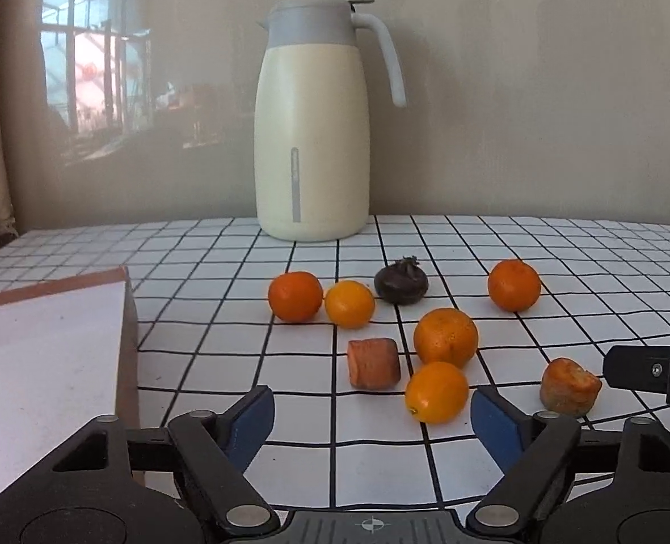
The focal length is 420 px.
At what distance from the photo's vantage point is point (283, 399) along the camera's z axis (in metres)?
0.235

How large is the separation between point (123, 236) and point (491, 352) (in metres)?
0.477

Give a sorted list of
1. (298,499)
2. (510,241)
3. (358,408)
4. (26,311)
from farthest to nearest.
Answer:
(510,241) > (26,311) > (358,408) > (298,499)

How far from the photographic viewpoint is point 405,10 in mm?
491

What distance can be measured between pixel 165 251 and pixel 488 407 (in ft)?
1.406

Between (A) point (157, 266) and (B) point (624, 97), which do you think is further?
(B) point (624, 97)

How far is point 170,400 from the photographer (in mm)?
232

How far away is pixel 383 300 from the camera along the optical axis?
13.55 inches

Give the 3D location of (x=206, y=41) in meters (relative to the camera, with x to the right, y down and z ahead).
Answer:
(-0.185, -0.323, 0.515)

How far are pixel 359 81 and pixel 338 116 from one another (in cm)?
5.1

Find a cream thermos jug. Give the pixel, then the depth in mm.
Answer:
(311, 127), 424 mm

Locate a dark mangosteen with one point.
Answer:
[400, 283]

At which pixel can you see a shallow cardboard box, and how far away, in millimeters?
(16, 382), 230 millimeters

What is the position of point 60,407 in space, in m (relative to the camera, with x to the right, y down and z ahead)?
(-0.173, 0.080, 0.215)

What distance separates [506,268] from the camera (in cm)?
31.2

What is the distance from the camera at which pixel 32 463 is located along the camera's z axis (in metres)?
0.171

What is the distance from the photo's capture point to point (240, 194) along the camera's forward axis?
0.595 m

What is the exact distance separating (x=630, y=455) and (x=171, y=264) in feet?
1.421

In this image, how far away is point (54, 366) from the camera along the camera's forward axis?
250mm

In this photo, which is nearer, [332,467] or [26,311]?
[332,467]
